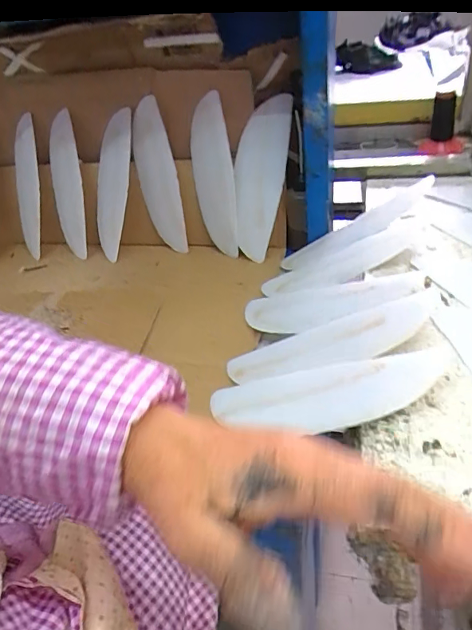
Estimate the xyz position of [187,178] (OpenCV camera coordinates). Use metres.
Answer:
(-0.073, -0.208, 0.716)

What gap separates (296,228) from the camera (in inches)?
27.42

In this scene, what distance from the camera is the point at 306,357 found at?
0.453 m

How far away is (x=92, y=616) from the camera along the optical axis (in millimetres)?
328

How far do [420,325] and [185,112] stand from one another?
1.473 ft

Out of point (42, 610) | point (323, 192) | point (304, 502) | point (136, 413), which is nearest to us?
point (304, 502)

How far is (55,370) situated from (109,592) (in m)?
0.214

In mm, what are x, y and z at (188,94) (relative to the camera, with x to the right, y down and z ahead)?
(-62, -290, 619)

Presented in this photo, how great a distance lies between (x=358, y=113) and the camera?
78.0cm

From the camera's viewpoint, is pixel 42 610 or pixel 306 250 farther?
pixel 306 250

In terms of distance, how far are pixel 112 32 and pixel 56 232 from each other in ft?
1.090

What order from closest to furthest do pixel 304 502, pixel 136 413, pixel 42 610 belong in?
pixel 304 502
pixel 136 413
pixel 42 610

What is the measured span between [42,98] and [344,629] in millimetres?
1060

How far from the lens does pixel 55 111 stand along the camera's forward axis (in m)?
0.712

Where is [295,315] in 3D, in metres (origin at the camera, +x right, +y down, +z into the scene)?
(0.066, 0.000, 0.524)

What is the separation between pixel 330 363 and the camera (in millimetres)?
426

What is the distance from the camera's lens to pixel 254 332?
1.796 ft

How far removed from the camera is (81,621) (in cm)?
31.6

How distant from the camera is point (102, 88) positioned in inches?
26.43

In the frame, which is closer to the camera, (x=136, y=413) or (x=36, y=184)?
(x=136, y=413)

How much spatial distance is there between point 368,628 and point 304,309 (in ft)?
2.376

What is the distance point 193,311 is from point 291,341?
0.171 m

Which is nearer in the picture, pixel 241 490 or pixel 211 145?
pixel 241 490
